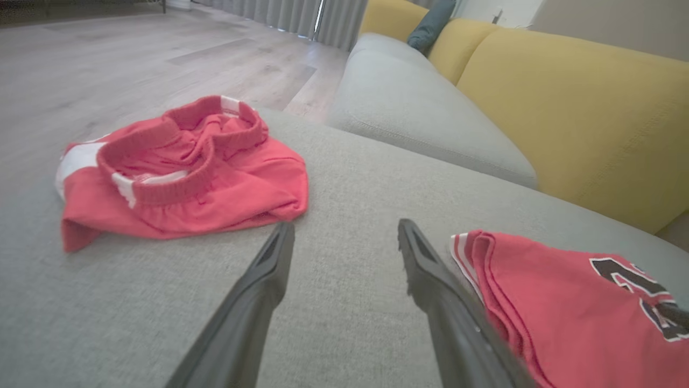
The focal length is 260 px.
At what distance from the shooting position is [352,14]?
10.324 feet

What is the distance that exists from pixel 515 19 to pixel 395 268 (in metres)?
2.203

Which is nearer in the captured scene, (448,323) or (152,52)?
(448,323)

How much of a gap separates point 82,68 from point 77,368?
5.235 feet

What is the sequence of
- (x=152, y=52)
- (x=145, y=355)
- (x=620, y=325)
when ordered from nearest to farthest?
1. (x=145, y=355)
2. (x=620, y=325)
3. (x=152, y=52)

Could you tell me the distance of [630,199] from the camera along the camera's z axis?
589 millimetres

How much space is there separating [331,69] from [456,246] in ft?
8.035

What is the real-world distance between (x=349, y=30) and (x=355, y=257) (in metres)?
3.763

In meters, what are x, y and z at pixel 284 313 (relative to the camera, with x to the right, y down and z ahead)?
(-0.040, 0.071, 0.173)

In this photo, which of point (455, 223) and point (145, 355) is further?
point (455, 223)

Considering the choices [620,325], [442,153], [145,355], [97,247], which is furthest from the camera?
[442,153]

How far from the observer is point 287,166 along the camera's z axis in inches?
10.12

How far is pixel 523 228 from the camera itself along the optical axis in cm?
32.3

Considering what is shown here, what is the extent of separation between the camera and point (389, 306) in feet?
0.638

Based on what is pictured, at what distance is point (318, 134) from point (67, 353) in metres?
0.340

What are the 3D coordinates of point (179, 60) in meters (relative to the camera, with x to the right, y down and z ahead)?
(-0.964, -0.851, 1.494)

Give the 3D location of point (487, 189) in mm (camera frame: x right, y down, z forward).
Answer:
(215, -25, 392)

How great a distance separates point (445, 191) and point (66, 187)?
36.9 centimetres

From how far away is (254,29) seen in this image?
9.166 ft

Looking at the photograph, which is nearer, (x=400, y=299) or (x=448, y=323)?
(x=448, y=323)

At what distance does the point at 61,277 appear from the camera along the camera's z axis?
154 mm

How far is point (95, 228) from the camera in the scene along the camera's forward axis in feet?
0.543

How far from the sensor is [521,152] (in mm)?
812
